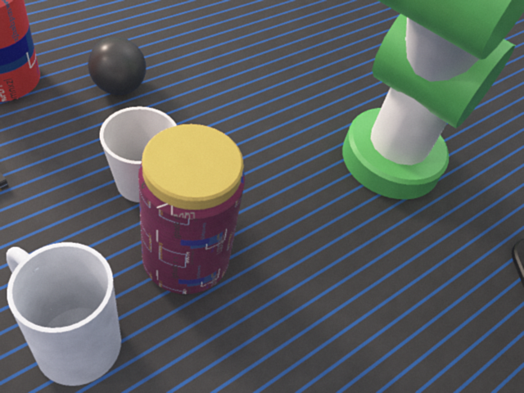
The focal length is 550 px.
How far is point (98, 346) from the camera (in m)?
0.418
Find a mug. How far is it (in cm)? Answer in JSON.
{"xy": [62, 301], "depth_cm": 47.3}
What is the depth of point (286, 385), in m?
0.482
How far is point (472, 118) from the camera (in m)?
0.738
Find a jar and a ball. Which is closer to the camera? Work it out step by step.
Jar: pixel (189, 206), depth ~ 40.9 cm
Ball: pixel (116, 65), depth ~ 61.5 cm
Depths: 40.9 < 61.5
Answer: jar
